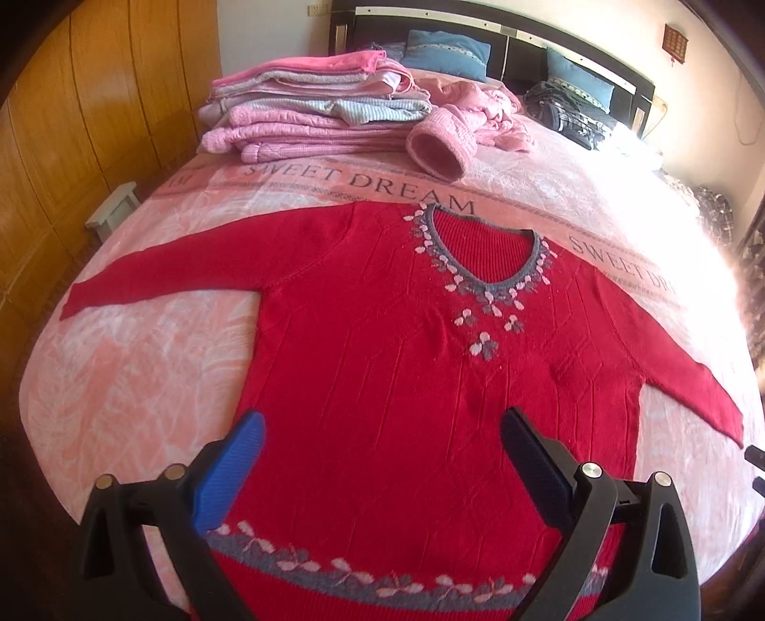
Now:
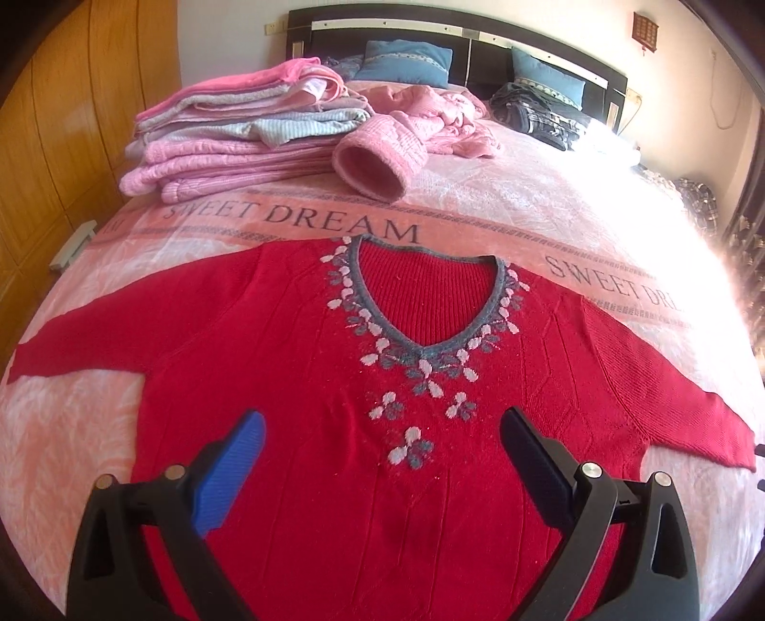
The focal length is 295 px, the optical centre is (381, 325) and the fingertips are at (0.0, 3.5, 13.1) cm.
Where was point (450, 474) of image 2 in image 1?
[509, 366]
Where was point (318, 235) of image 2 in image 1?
[398, 200]
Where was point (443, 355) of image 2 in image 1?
[500, 290]
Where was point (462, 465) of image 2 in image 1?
[517, 361]
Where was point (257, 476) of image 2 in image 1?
[373, 362]
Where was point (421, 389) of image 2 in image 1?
[487, 309]
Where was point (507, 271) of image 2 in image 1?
[541, 242]
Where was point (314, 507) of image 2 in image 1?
[419, 383]
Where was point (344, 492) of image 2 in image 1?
[440, 372]
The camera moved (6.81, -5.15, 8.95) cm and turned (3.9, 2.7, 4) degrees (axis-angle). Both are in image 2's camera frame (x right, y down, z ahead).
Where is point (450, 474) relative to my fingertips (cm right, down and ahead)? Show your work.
In image 1: (509, 366)
Lens distortion: too large to triangulate
Depth ≈ 17.8 cm
Right of the camera ≈ 4.6 cm
Down from the camera ≈ 10.1 cm
Offset = (right, down, depth) − fingertips = (4.6, 10.1, 17.8) − (0.0, 3.5, 13.1) = (4.6, 6.6, 4.7) cm
Would the fingertips close on that exact spot? no
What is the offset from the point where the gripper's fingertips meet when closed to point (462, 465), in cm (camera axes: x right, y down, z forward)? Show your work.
In image 1: (517, 361)
Lens distortion: too large to triangulate
Depth ≈ 18.2 cm
Right of the camera ≈ 5.6 cm
Down from the camera ≈ 9.7 cm
Offset = (right, down, depth) − fingertips = (5.6, 9.7, 18.2) − (0.0, 3.5, 13.1) = (5.6, 6.2, 5.1) cm
Would the fingertips close on that exact spot? no
